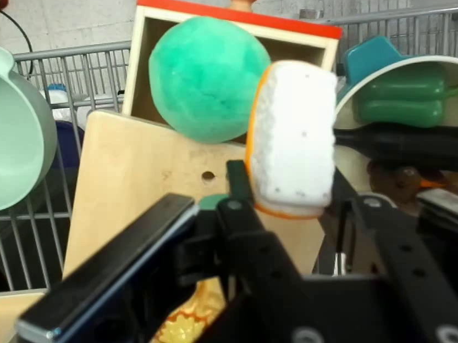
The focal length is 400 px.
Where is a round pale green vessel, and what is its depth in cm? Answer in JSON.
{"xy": [209, 58], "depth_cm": 19.0}
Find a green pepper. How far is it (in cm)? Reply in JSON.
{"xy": [402, 97], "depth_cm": 27.7}
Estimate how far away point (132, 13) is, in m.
1.011
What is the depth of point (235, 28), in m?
0.202
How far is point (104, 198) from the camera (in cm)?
24.5
